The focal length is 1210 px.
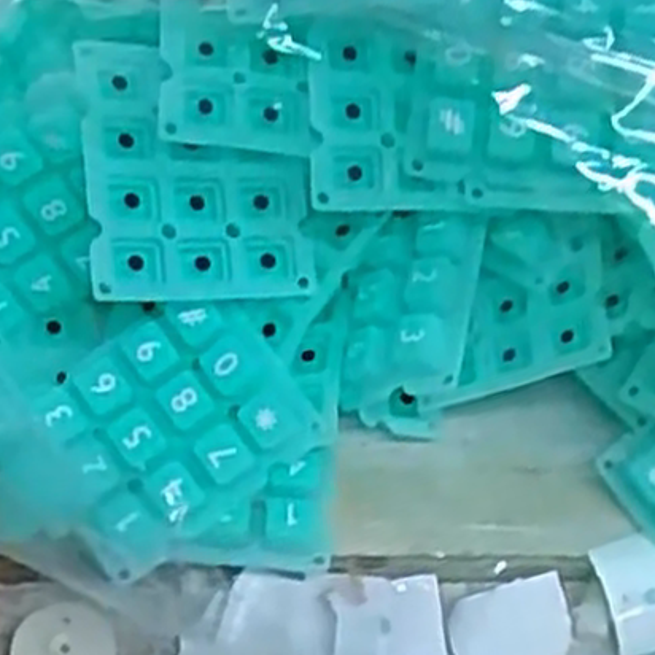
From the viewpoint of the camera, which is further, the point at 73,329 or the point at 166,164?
the point at 73,329

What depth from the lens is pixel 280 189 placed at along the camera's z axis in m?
0.283

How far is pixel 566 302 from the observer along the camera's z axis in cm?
28.4

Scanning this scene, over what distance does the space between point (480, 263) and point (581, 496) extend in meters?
0.063

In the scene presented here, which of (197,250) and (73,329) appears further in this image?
(73,329)

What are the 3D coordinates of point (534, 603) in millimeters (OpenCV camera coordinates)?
(50, 67, 289)

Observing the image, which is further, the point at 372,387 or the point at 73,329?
the point at 73,329

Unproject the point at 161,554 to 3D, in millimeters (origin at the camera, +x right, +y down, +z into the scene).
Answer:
(-38, 52, 277)

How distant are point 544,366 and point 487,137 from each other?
55mm

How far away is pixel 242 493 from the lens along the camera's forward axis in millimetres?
276

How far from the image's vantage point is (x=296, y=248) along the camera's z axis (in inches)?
11.13

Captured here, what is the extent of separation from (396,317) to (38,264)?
0.288 feet

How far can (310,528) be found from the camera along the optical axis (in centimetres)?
28.0

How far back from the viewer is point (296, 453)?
27.9 centimetres

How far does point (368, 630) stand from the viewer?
0.937ft

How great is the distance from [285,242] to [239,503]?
0.061 m

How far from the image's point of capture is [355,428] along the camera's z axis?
1.005 ft

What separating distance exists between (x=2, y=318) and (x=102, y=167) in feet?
0.164

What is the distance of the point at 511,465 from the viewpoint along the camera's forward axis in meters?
0.302

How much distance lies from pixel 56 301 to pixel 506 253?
0.110 meters

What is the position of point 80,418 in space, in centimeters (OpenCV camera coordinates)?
(-5.6, 2.1, 27.5)
